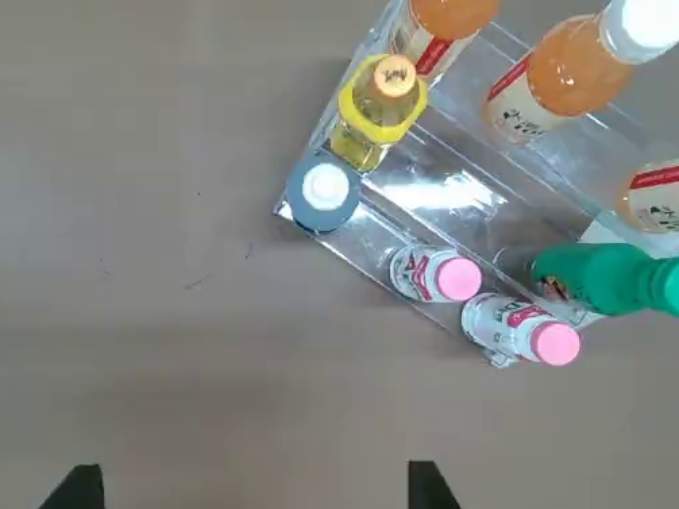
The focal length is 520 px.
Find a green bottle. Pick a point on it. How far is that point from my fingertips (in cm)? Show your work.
Where the fingertips would meet: at (260, 466), depth ~ 15.6 cm
Green bottle: at (613, 280), depth ~ 43.2 cm
Ahead = object depth - fingertip depth = 43.2 - 15.6 = 27.6 cm
Right of the fingertips ~ 27.9 cm
Down from the fingertips ~ -5.7 cm
Total distance = sqrt(ahead**2 + right**2 + down**2) = sqrt(27.6**2 + 27.9**2 + (-5.7)**2) = 39.7 cm
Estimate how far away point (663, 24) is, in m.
0.27
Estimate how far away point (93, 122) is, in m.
0.67
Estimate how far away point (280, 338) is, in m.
0.68
